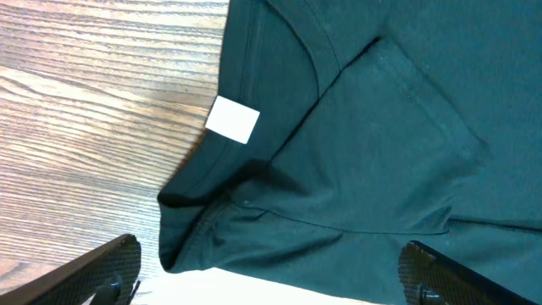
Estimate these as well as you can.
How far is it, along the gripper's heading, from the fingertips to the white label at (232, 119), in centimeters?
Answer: roughly 13.1 centimeters
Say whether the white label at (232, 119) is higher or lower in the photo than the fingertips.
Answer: higher
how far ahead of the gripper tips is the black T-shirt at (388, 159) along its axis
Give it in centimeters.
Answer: roughly 13.8 centimeters
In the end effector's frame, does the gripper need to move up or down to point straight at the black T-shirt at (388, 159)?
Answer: down
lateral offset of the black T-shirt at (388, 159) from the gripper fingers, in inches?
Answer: 3.9 inches right
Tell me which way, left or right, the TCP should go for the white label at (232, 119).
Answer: left
